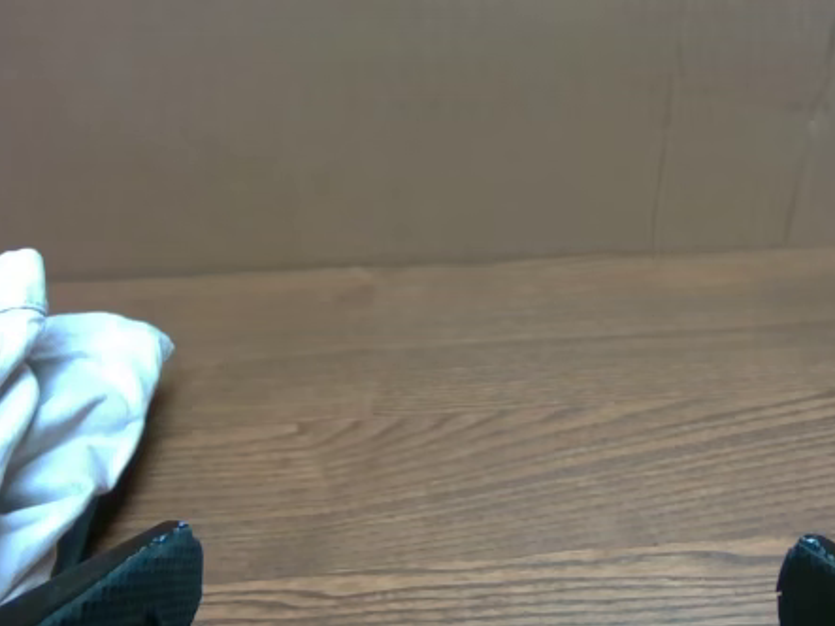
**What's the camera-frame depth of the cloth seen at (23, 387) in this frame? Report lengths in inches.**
11

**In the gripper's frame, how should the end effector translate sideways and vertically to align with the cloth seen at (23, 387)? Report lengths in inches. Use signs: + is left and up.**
+9, -3

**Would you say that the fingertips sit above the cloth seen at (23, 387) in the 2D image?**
no

